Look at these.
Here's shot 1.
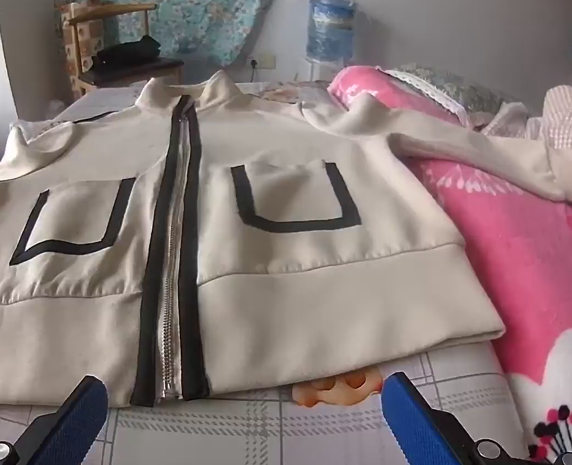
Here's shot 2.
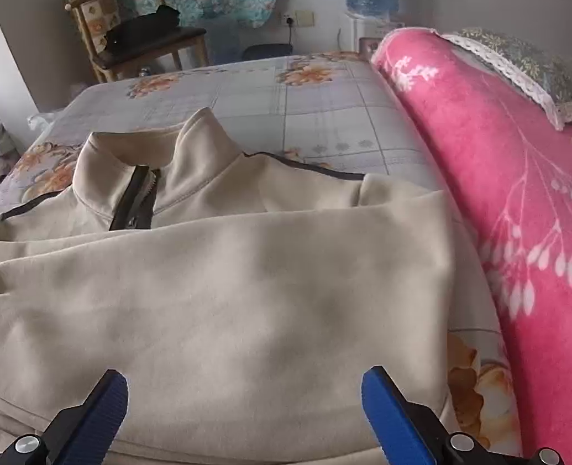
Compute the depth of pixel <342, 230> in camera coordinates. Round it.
23 cm.
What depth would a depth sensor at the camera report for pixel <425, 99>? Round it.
41 cm.
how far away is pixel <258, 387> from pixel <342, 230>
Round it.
12 cm.
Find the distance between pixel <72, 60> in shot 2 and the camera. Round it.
138 cm.
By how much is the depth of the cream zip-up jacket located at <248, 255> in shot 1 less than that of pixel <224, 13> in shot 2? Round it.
118 cm.
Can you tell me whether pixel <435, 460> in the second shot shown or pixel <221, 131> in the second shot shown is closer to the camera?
Pixel <435, 460> in the second shot shown.
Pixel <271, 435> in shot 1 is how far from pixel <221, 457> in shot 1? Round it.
3 cm.
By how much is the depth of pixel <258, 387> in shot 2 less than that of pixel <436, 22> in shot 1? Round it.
154 cm.
